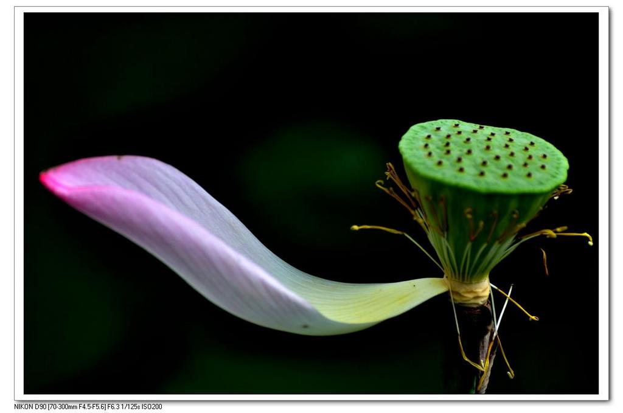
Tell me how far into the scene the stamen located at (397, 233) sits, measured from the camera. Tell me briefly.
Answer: Looks like 33.3 cm.
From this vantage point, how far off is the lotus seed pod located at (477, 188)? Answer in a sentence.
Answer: The lotus seed pod located at (477, 188) sits about 29.8 cm away.
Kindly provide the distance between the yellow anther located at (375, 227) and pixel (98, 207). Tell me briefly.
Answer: 8.7 cm
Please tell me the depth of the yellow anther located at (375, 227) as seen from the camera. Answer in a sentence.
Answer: I'd say 33.3 cm.
